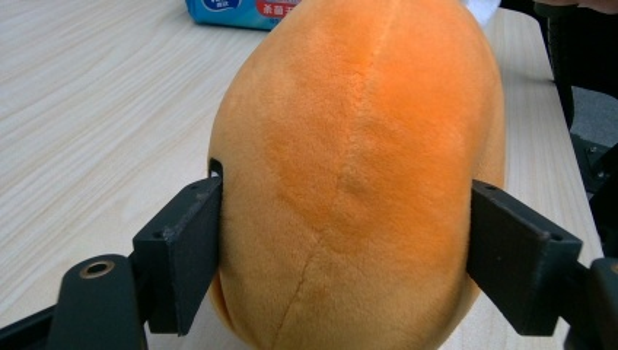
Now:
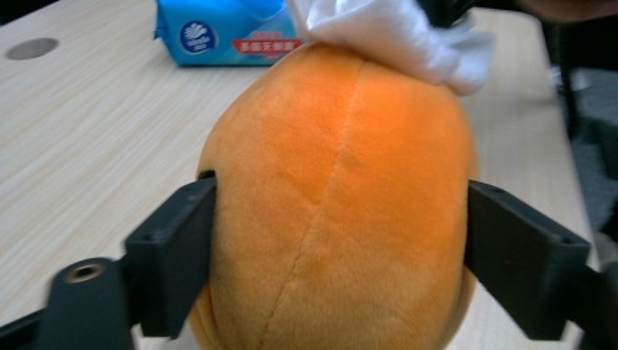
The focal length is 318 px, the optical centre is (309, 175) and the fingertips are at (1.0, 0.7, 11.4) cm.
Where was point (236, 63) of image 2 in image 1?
[256, 26]
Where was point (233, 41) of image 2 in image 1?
[257, 1]
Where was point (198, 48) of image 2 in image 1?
[220, 6]
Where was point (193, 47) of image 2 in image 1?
[214, 3]
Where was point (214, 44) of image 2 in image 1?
[237, 2]
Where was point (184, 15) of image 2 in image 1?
out of view
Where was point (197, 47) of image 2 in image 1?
[218, 4]
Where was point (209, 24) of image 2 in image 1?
out of view
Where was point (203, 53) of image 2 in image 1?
[224, 11]
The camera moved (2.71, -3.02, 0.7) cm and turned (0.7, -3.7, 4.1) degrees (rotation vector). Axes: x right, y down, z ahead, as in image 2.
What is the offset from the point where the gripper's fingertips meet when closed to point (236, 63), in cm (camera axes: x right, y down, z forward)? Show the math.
In image 1: (256, 26)
Lens distortion: small
Without the rotation = (256, 26) rotated by (-0.7, 3.7, -4.1) degrees = (267, 35)
Parallax in x = 267 - 236 = 31 px
Pixels from centre = 267 - 309 = -42 px
Depth = (focal length * move right - pixels from centre * move ahead) / parallax = (318 * 2.71 - (-42) * 0.7) / 31 = (861.78 - (-29.4)) / 31 = 891.18 / 31 = 28.7 cm
Right of the camera = (x - centre x) * depth / focal length = (236 - 309) * 28.7 / 318 = -6.6 cm
Down from the camera = (y - centre y) * depth / focal length = (63 - 175) * 28.7 / 318 = -10.1 cm
Offset = (right, down, depth) - fingertips = (-6.6, -10.1, 28.7) - (1.0, 0.7, 11.4) = (-7.6, -10.8, 17.3) cm
Between the fingers? no
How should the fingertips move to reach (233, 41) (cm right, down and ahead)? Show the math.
In image 1: (257, 1)
Lens distortion: small
Without the rotation = (257, 1) rotated by (-0.7, 3.7, -4.1) degrees = (266, 11)
Parallax in x = 266 - 233 = 33 px
Pixels from centre = 266 - 309 = -43 px
Depth = (focal length * move right - pixels from centre * move ahead) / parallax = (318 * 2.71 - (-43) * 0.7) / 33 = (861.78 - (-30.1)) / 33 = 891.88 / 33 = 27.0 cm
Right of the camera = (x - centre x) * depth / focal length = (233 - 309) * 27.0 / 318 = -6.5 cm
Down from the camera = (y - centre y) * depth / focal length = (41 - 175) * 27.0 / 318 = -11.4 cm
Offset = (right, down, depth) - fingertips = (-6.5, -11.4, 27.0) - (1.0, 0.7, 11.4) = (-7.5, -12.1, 15.6) cm
Between the fingers? no
